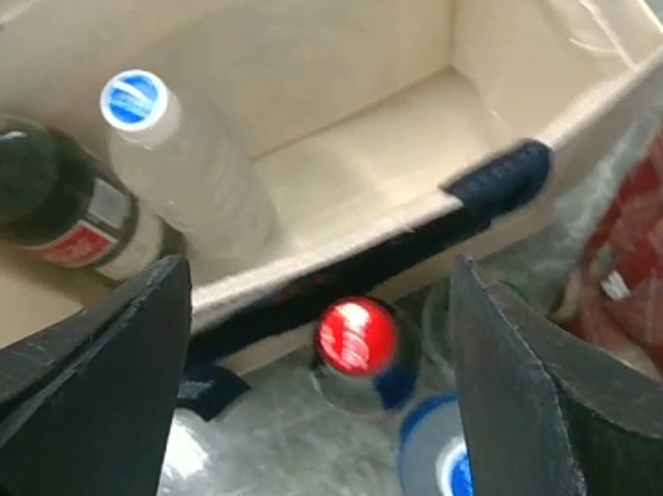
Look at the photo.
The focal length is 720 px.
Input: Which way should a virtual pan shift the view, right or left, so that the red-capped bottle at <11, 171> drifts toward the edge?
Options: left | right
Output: right
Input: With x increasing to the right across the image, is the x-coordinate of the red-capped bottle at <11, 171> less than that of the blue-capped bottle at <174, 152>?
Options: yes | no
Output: yes
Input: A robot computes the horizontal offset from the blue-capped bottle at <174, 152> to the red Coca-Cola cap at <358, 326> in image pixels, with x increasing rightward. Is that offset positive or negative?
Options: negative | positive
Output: positive
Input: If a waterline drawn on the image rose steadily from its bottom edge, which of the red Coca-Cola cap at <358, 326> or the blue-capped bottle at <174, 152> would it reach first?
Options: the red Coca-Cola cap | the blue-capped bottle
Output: the red Coca-Cola cap
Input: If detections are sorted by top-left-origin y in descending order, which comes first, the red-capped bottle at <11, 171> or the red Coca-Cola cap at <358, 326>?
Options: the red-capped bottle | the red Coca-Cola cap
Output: the red Coca-Cola cap
